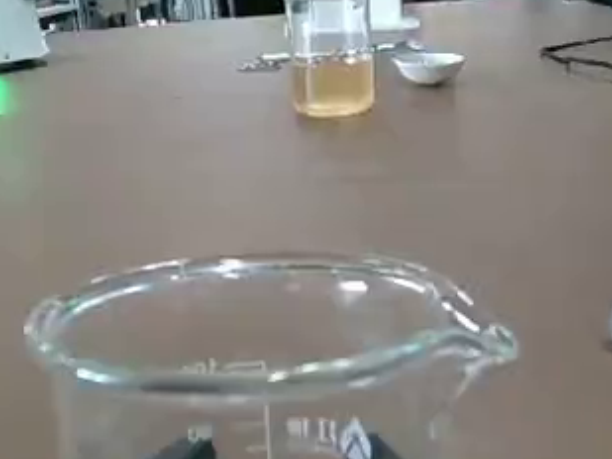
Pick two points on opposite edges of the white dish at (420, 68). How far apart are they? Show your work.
Physical size ≈ 5.8 cm
Opposite edges: (399, 69), (460, 69)
Size in pixels = 460 - 399 = 61 px
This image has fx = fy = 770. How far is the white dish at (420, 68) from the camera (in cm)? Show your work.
Depth = focal length × physical size / size in pixels = 770 × 5.8 / 61 = 73.2 cm
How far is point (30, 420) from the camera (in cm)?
23.3
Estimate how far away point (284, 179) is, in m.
0.468
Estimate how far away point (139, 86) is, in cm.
86.9
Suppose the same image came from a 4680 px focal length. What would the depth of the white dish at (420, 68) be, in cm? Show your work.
Depth = focal length × physical size / size in pixels = 4680 × 5.8 / 61 = 445.0 cm
